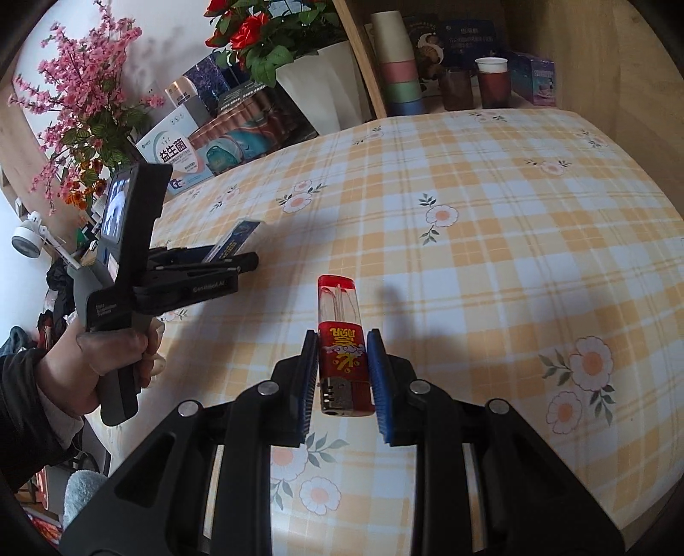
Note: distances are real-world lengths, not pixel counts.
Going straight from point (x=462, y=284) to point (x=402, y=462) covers 0.127 m.
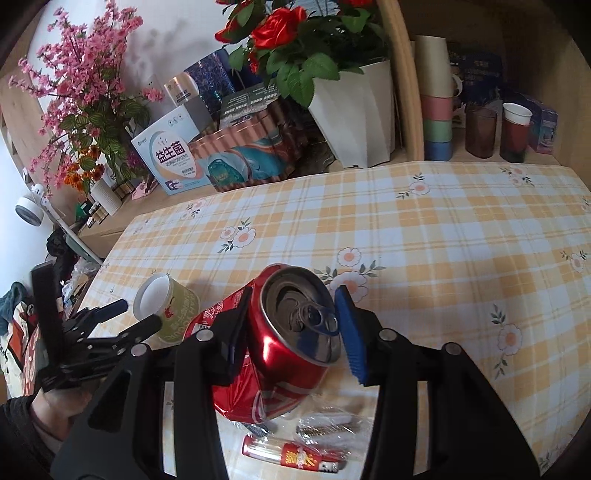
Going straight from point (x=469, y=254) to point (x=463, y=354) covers 0.184 m.
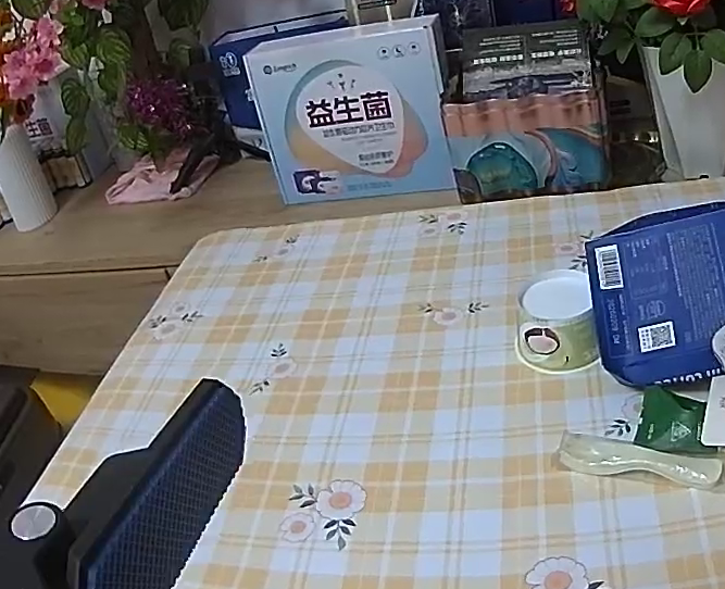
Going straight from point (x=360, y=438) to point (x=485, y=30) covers 0.632 m.
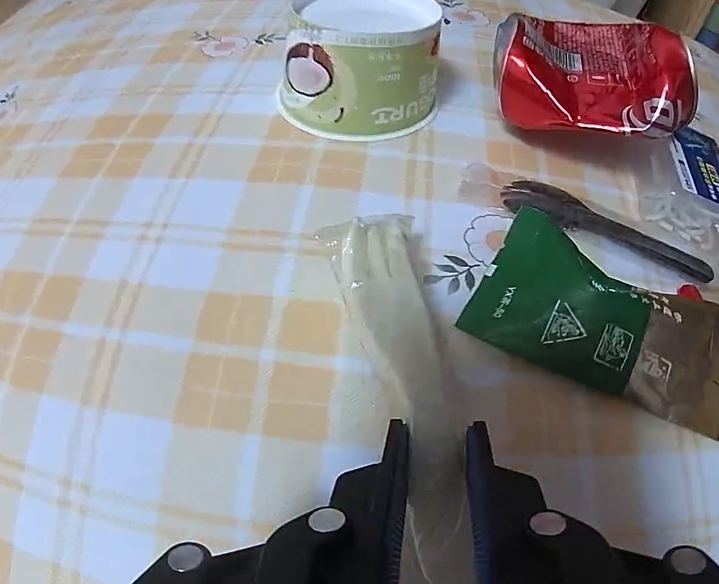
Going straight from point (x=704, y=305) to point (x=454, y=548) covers 0.132 m.
